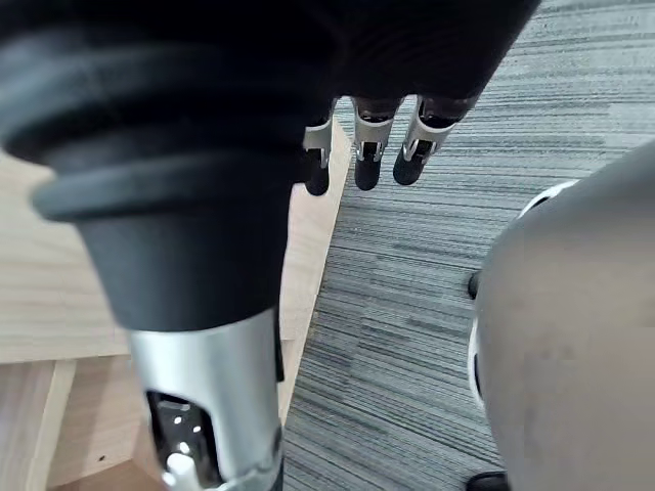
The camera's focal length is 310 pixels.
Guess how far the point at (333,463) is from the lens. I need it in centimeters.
60.7cm.

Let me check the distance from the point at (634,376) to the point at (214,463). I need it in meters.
0.140m.

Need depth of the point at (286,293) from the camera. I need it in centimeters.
59.0cm.

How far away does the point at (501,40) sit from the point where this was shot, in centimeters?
6.8cm.

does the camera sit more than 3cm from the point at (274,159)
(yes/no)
Yes.

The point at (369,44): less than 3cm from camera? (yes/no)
No.

